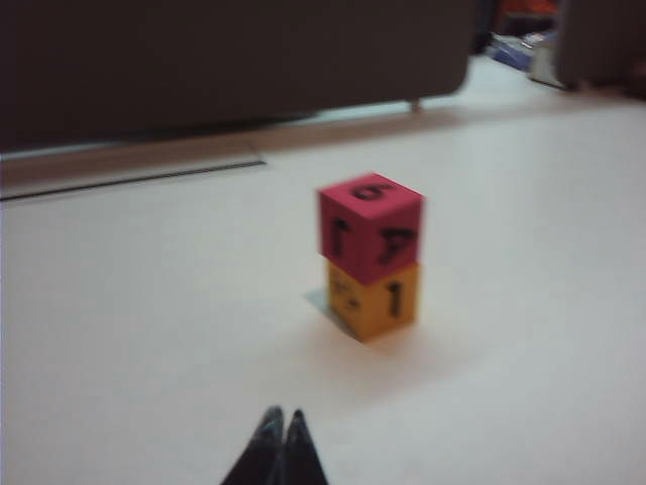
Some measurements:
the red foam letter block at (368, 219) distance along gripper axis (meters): 0.181
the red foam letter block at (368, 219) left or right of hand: right
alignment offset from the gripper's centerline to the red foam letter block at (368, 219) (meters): right: 0.030, down: 0.040
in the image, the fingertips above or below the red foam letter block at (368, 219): below
